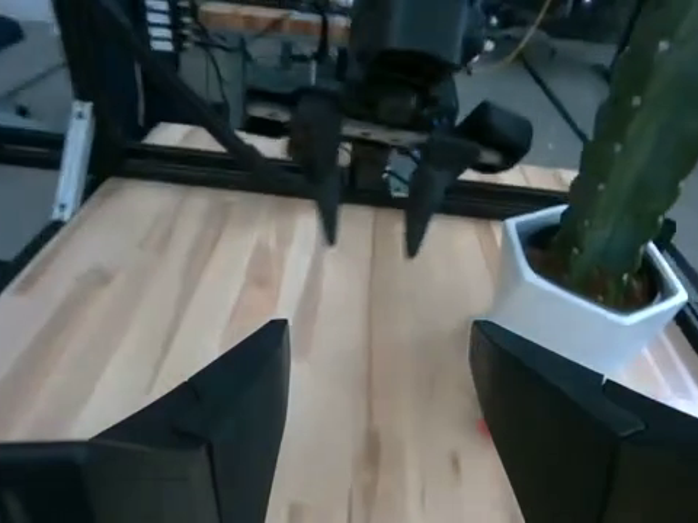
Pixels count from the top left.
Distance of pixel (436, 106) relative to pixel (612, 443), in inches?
approximately 10.2 in
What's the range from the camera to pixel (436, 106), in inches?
approximately 11.4 in
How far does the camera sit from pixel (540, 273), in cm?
approximately 37.8 cm
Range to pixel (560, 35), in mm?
approximately 4542 mm
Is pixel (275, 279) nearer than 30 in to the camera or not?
yes
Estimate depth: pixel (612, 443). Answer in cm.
approximately 6.1 cm
